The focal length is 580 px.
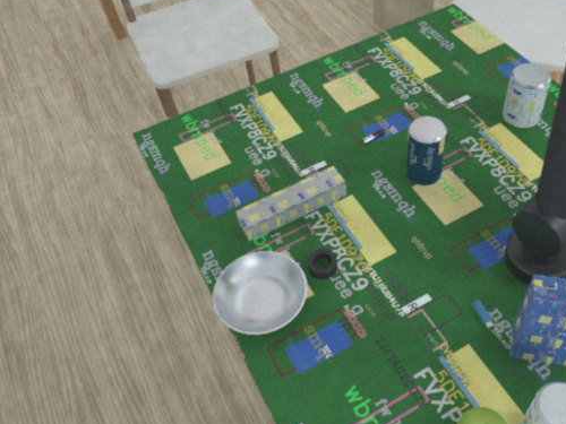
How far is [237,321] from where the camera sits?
94.2 cm

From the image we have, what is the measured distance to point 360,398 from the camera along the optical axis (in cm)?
85.0

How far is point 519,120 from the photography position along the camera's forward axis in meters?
1.114

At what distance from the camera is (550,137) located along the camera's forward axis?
0.735 metres

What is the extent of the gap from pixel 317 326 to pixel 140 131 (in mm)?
603

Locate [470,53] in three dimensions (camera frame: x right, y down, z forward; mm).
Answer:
(427, -362, 1291)

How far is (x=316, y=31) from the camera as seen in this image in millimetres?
2723

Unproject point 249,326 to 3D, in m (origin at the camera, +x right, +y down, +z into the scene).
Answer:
(-0.052, 0.181, 0.936)

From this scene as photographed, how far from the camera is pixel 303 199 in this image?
104.0 cm

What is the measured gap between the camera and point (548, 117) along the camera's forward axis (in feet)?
3.743

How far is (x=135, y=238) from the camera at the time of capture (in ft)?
6.899

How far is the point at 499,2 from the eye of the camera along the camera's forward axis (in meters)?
1.931

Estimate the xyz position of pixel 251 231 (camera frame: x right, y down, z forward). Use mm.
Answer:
(-54, 34, 1033)
